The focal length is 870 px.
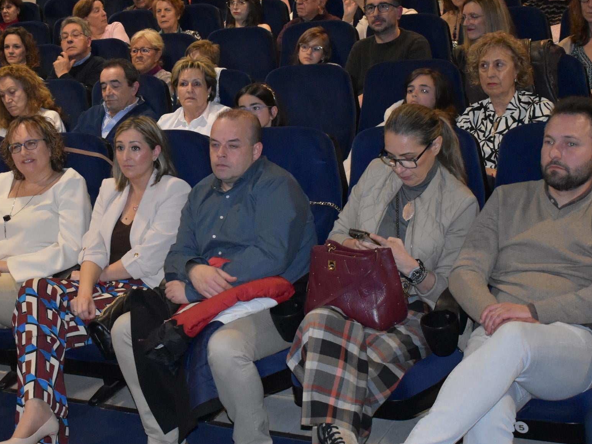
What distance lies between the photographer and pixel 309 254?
107 inches

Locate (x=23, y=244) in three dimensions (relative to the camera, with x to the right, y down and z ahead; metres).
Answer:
(-0.99, 0.09, 3.07)

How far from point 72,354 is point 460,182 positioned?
4.34 feet

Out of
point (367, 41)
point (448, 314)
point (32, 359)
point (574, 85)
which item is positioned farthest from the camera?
point (367, 41)

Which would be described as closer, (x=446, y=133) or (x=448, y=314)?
(x=448, y=314)

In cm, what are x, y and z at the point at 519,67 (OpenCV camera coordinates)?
(79, -55, 320)

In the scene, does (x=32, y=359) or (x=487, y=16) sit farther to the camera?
(x=487, y=16)

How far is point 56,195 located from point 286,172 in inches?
36.1

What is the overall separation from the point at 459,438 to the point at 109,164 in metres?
1.77

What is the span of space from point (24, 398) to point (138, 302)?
466 millimetres

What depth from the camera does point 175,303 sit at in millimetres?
2726

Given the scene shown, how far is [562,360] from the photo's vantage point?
7.14ft

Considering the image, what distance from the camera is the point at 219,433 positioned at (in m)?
2.87

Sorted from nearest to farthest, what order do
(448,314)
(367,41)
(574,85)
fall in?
(448,314)
(574,85)
(367,41)

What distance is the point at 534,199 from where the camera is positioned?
2498 mm

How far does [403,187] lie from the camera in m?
2.66

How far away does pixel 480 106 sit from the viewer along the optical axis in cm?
328

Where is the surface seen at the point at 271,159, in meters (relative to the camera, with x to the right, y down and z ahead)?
(-0.08, -0.21, 2.99)

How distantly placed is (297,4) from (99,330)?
310 centimetres

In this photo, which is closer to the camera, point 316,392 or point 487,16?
point 316,392

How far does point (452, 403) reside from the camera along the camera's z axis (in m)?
2.09

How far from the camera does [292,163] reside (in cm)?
297

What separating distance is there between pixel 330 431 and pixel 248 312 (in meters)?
0.46
